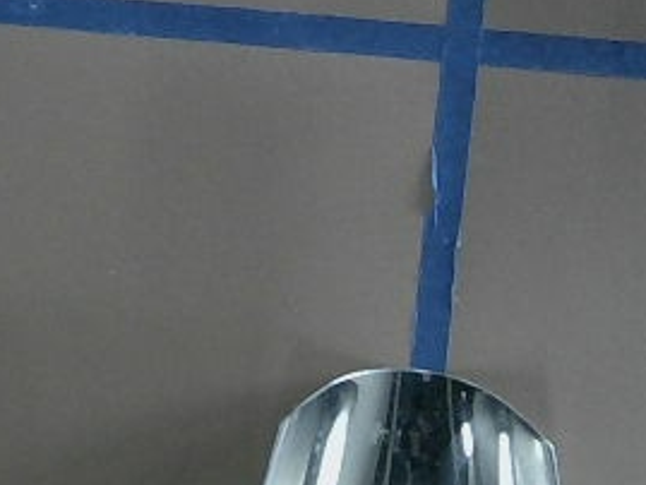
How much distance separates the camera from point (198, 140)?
0.30 metres

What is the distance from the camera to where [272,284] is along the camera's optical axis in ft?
1.00

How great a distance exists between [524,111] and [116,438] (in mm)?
143

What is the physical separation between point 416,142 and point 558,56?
44 millimetres

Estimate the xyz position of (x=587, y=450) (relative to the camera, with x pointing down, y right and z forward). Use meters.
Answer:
(0.056, 0.071, 0.299)

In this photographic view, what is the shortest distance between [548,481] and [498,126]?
0.10 m

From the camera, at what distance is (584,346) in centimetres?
29.8

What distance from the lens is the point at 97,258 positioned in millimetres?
307

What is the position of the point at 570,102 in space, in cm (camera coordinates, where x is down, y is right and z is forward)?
(-3.8, 6.6, 29.9)

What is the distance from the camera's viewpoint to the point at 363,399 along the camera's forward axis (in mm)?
293

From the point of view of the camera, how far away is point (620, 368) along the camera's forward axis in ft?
0.98

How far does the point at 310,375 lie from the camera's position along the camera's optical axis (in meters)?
0.30

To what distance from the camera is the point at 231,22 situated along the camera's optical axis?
0.30 m

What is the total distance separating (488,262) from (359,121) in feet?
0.17

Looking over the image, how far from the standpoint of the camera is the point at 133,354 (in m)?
0.31

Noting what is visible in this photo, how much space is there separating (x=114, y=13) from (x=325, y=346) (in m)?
0.11

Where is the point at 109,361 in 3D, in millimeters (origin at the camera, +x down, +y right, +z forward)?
(33, -59, 306)

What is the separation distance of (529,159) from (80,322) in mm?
131
